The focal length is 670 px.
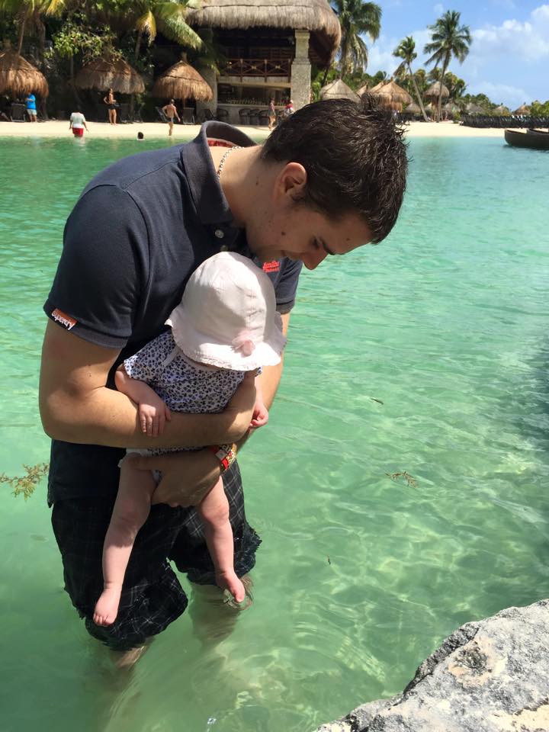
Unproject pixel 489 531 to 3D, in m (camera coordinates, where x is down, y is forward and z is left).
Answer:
(0.83, 3.36, -1.08)

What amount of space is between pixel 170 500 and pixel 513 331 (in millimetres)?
5413

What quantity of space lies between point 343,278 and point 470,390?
358cm

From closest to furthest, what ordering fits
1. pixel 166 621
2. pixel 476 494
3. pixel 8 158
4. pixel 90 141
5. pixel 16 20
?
1. pixel 166 621
2. pixel 476 494
3. pixel 8 158
4. pixel 90 141
5. pixel 16 20

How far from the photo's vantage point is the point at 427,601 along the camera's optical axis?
286 cm

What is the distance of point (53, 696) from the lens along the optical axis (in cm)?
240

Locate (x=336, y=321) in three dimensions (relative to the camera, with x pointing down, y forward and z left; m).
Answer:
(-0.44, 6.62, -0.61)

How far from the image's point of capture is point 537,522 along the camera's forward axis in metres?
3.42

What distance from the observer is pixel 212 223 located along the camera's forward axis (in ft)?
5.39

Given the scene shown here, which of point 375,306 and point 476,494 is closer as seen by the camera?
point 476,494

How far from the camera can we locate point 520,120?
55.0m

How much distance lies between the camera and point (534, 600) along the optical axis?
2855 mm

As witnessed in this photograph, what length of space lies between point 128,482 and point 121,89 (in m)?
31.9

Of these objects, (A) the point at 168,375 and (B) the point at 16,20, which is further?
(B) the point at 16,20

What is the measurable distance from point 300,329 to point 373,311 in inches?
41.5

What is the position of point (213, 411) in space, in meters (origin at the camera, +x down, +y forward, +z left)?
(0.12, 1.83, 0.17)

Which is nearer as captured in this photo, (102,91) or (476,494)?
(476,494)

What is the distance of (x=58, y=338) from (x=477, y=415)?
362 cm

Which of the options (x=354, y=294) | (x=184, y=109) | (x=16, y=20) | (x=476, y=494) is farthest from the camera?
(x=184, y=109)

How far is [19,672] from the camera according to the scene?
2.49m

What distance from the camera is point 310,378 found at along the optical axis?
5.21 m

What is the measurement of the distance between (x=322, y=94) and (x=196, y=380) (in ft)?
147

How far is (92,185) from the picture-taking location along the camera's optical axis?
1544 mm
